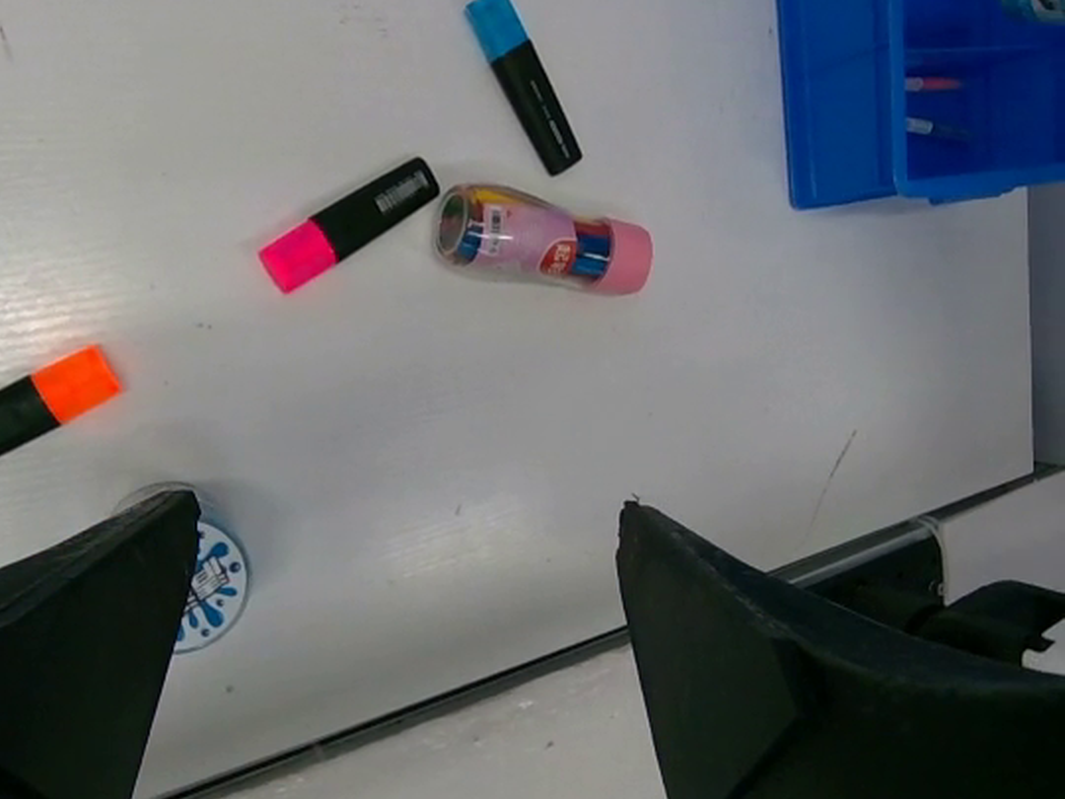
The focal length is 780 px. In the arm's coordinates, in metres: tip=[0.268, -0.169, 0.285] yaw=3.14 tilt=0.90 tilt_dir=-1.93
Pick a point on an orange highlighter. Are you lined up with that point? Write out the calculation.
Orange highlighter: pixel (42, 401)
Going straight down, the gripper lands at: (209, 427)
Gap right in the image ≈ -0.077 m
Gap up in the image ≈ 0.014 m
Image right, in the arm's axes = (cos(yaw), sin(yaw)) = (cos(3.14), sin(3.14)) = (-1.000, 0.002)
Image up, in the arm's axes = (-sin(yaw), cos(yaw)) = (-0.002, -1.000)
Move = gap right × image right + gap up × image up = -0.077 × (-1.000, 0.002) + 0.014 × (-0.002, -1.000) = (0.077, -0.014) m
Target = tip + move = (0.268, -0.169) + (0.077, -0.014) = (0.345, -0.183) m
Distance to move = √(0.077² + (-0.014)²) = 0.078 m
Lined up (within 0.02 m)? 0.078 ≥ 0.02, so no
